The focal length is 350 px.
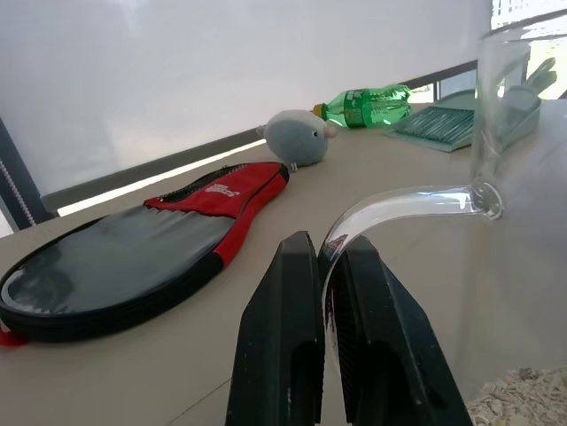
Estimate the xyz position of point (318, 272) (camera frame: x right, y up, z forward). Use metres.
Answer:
(0.007, -0.012, 0.074)

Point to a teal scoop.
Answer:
[443,124]

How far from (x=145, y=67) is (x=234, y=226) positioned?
475 millimetres

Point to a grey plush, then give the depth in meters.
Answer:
(297,137), 0.427 meters

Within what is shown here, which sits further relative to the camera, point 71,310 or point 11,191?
point 11,191

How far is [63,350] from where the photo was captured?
210 millimetres

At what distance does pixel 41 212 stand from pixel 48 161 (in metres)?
0.085

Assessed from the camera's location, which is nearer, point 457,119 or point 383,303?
point 383,303

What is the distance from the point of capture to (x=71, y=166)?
23.46 inches

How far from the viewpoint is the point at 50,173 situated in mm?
583

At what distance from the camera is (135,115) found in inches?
24.81

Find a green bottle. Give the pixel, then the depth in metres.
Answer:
(368,101), 0.556 metres

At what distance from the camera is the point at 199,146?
2.334 ft

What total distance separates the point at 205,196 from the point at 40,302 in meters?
0.164

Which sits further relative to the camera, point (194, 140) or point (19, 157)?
point (194, 140)

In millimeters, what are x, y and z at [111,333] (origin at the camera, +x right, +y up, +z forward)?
(-108, -73, 215)

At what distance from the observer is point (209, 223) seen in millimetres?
303

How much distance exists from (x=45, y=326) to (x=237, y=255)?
13.3 centimetres

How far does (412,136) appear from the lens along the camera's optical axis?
1.580 ft

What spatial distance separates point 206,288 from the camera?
24.2 cm
